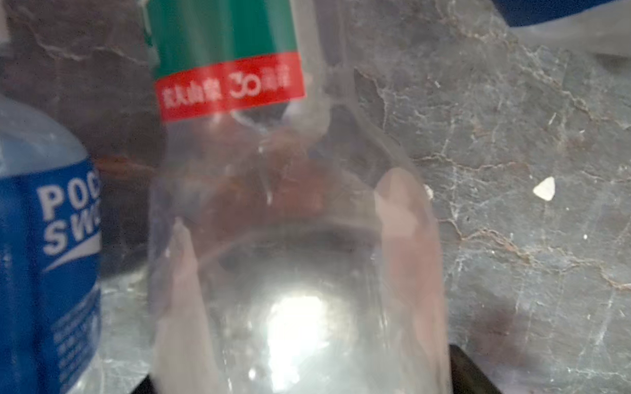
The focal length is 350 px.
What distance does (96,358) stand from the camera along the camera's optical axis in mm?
116

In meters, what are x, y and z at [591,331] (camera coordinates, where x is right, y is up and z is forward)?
(0.116, -0.052, 0.150)

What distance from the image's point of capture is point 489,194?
0.13m

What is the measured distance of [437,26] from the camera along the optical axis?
0.357ft

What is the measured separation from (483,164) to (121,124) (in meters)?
0.12

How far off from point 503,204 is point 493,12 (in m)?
0.06

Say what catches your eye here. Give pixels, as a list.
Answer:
- clear bottle (292, 290)

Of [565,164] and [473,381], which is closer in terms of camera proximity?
[473,381]

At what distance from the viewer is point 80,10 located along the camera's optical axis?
0.301ft

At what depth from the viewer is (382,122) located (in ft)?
0.37

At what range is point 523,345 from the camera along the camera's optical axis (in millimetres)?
146

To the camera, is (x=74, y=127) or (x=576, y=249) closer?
(x=74, y=127)

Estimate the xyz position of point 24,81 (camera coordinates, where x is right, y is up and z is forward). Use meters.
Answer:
(-0.081, 0.030, 0.094)

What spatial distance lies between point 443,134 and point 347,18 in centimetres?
4.9

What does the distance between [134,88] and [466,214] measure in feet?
0.38

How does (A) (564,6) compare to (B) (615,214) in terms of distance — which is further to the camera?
(B) (615,214)

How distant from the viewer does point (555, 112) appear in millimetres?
123

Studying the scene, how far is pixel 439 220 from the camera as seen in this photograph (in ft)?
0.41
